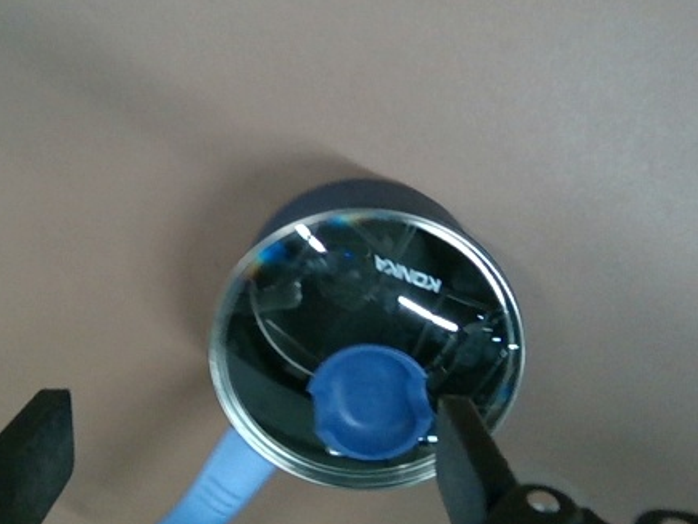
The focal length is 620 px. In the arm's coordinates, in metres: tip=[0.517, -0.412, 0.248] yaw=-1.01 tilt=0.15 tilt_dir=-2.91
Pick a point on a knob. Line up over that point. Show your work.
Knob: at (372, 399)
Where the gripper would land: (291, 236)
Offset right in the picture: about 0.041 m
Offset up in the picture: about -0.067 m
Picture right, in the arm's axes = (cos(yaw), sin(yaw)) = (cos(-1.01), sin(-1.01)) = (0.532, -0.847)
Picture up, in the arm's axes = (-sin(yaw), cos(yaw)) = (0.847, 0.532)
Move = offset right * picture right + offset up * picture up = 0.041 * (0.532, -0.847) + (-0.067) * (0.847, 0.532) = (-0.035, -0.070) m
Goal = tip + move = (0.517, -0.412) + (-0.035, -0.070) = (0.482, -0.482) m
Distance to move = sqrt((-0.035)^2 + (-0.070)^2) = 0.078 m
Lined up before moving (within 0.02 m)? 0.078 >= 0.02, so no
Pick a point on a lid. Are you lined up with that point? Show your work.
Lid: at (420, 295)
Where the gripper would land: (291, 236)
Offset right in the picture: about 0.074 m
Offset up in the picture: about -0.044 m
Picture right, in the arm's axes = (cos(yaw), sin(yaw)) = (cos(-1.01), sin(-1.01)) = (0.532, -0.847)
Picture up, in the arm's axes = (-sin(yaw), cos(yaw)) = (0.847, 0.532)
Move = offset right * picture right + offset up * picture up = 0.074 * (0.532, -0.847) + (-0.044) * (0.847, 0.532) = (0.002, -0.086) m
Goal = tip + move = (0.517, -0.412) + (0.002, -0.086) = (0.519, -0.498) m
Distance to move = sqrt(0.002^2 + (-0.086)^2) = 0.086 m
Lined up (within 0.02 m)? 0.086 >= 0.02, so no
